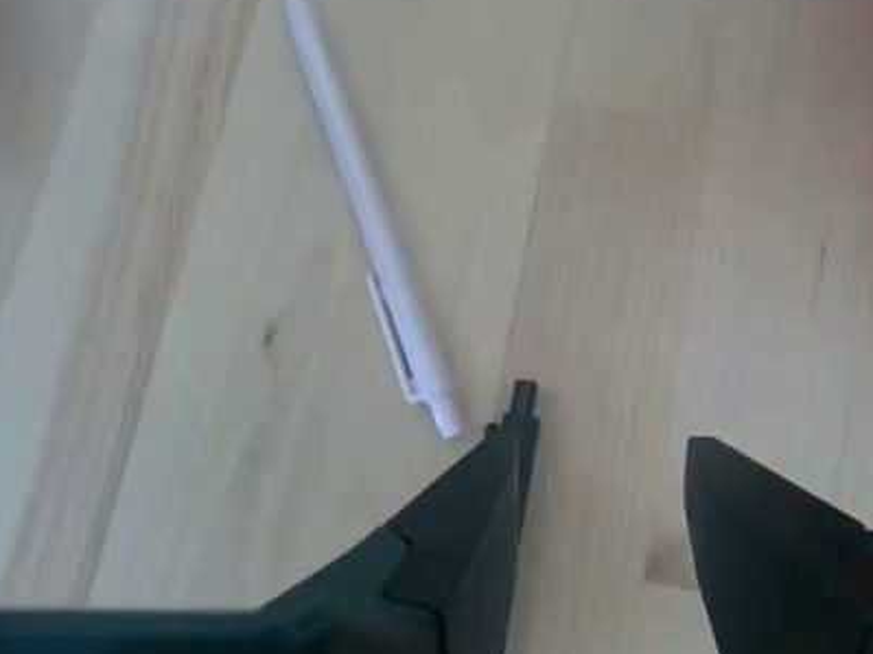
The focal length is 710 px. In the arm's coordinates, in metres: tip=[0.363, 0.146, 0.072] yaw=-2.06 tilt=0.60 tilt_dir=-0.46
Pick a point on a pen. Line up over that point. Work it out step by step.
Pen: at (412, 342)
Where the gripper would land: (582, 500)
Gap right in the picture ≈ -0.044 m
Gap up in the picture ≈ 0.041 m
Picture right, in the arm's axes = (cos(yaw), sin(yaw)) = (cos(-2.06), sin(-2.06)) = (-0.470, -0.883)
Picture up, in the arm's axes = (-sin(yaw), cos(yaw)) = (0.883, -0.470)
Move = gap right × picture right + gap up × picture up = -0.044 × (-0.470, -0.883) + 0.041 × (0.883, -0.470) = (0.057, 0.020) m
Goal = tip + move = (0.363, 0.146) + (0.057, 0.020) = (0.420, 0.166) m
Distance to move = √(0.057² + 0.020²) = 0.060 m
Lined up already (within 0.02 m)? 0.060 ≥ 0.02, so no
